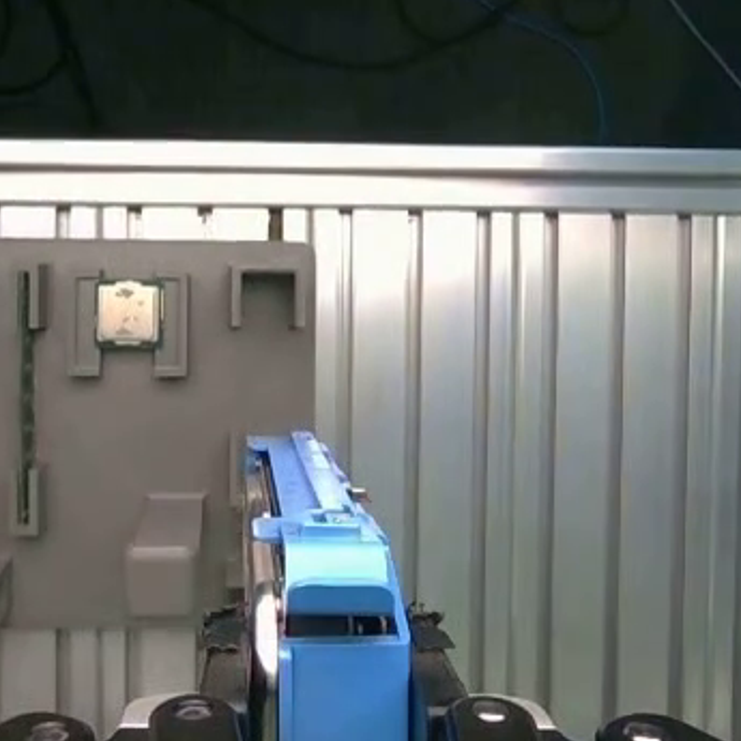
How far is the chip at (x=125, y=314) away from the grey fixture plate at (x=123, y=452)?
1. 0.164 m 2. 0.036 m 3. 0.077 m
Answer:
3. 0.077 m
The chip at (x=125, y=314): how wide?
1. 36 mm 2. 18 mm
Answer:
1. 36 mm
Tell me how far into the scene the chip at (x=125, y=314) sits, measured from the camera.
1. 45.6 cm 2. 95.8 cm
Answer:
1. 45.6 cm
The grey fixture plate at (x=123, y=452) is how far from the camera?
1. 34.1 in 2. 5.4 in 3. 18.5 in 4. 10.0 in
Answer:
3. 18.5 in
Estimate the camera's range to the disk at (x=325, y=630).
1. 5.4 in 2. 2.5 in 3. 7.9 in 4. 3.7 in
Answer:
1. 5.4 in
